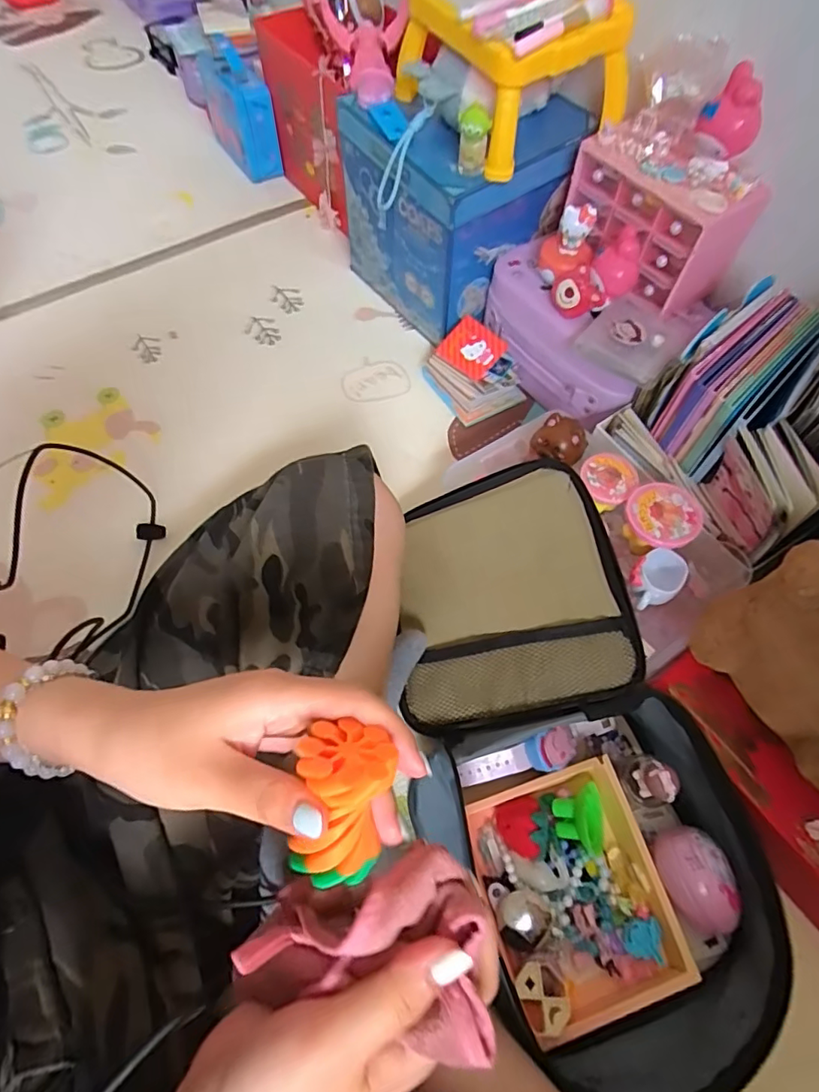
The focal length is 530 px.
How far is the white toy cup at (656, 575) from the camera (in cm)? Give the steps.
Opposite edges: (658, 548), (658, 606)
True size ≈ 5.4 cm
Size in pixels = 606 − 548 = 58 px
Distance from the camera = focal length × true size ÷ size in pixels = 530 × 5.4 ÷ 58 = 49.3 cm
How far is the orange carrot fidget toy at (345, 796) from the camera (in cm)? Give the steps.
Opposite edges: (349, 718), (336, 886)
True size ≈ 6.6 cm
Size in pixels = √((349 − 336)² + (886 − 718)²) = 169 px
Distance from the camera = focal length × true size ÷ size in pixels = 530 × 6.6 ÷ 169 = 20.7 cm
